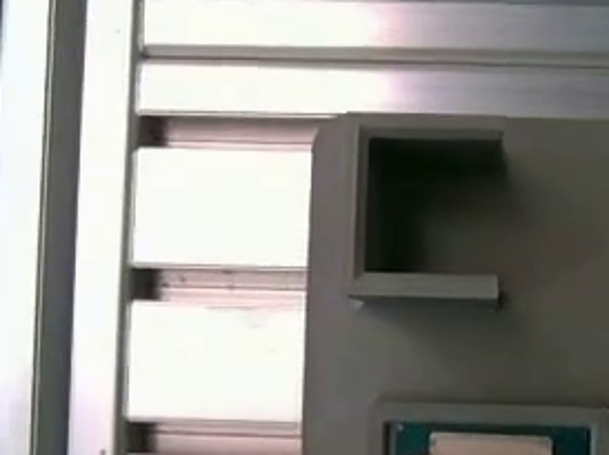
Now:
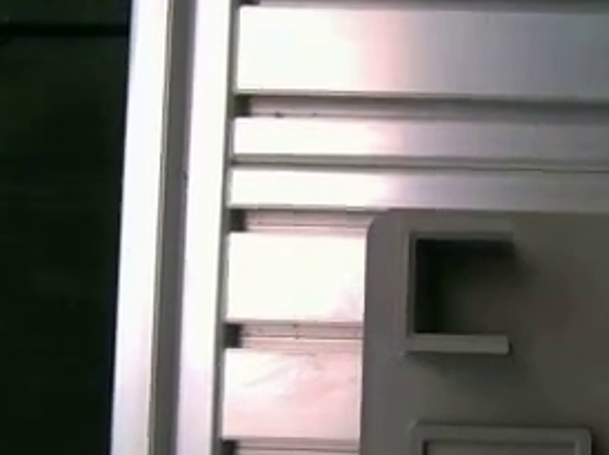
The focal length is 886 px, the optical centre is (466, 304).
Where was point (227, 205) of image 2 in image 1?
[136, 111]
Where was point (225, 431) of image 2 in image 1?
[132, 411]
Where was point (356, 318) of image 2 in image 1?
[303, 260]
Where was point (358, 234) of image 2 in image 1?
[305, 147]
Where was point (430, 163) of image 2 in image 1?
[400, 56]
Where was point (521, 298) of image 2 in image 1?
[520, 233]
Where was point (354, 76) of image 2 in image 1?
out of view
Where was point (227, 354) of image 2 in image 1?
[135, 308]
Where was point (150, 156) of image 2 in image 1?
[31, 48]
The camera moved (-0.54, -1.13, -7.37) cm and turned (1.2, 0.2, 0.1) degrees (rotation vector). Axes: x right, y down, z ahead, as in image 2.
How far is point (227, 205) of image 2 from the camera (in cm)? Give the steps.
Match in image 1: (136, 111)
Lens distortion: small
With the camera's turn undone = (136, 111) rotated by (-1.2, -0.2, -0.1) degrees = (134, 131)
Parallax in x = 134 - 227 = -93 px
Pixels from centre = 134 - 466 = -332 px
Depth = (focal length * move right - pixels from centre * move ahead) / parallax = (886 * (-0.54) - (-332) * (-7.37)) / (-93) = (-478.44 - 2446.84) / (-93) = -2925.28 / (-93) = 31.5 cm
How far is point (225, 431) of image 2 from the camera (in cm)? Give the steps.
Match in image 1: (132, 411)
Lens distortion: small
With the camera's turn undone = (132, 411) rotated by (-1.2, -0.2, -0.1) degrees = (128, 431)
Parallax in x = 128 - 225 = -97 px
Pixels from centre = 128 - 466 = -338 px
Depth = (focal length * move right - pixels from centre * move ahead) / parallax = (886 * (-0.54) - (-338) * (-7.37)) / (-97) = (-478.44 - 2491.06) / (-97) = -2969.5 / (-97) = 30.6 cm
